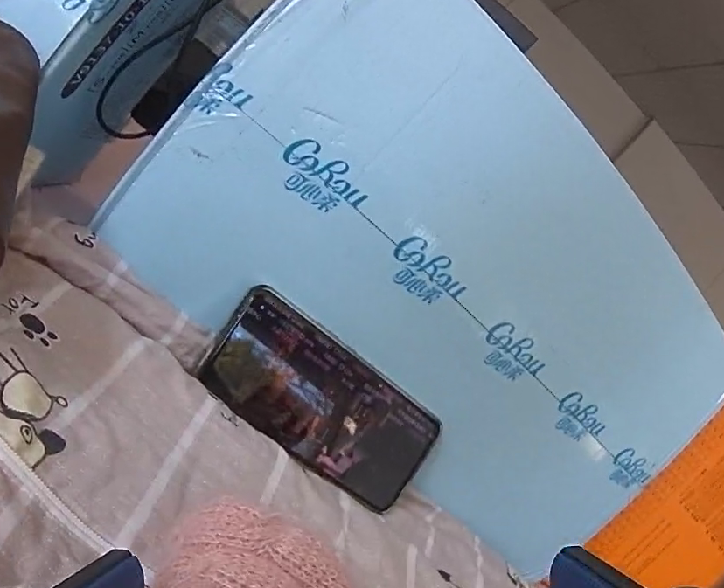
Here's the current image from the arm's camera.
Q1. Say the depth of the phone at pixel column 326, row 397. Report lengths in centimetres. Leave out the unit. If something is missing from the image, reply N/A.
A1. 39.8

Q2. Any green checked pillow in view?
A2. nope

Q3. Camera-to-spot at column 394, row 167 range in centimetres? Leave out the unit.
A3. 37.9

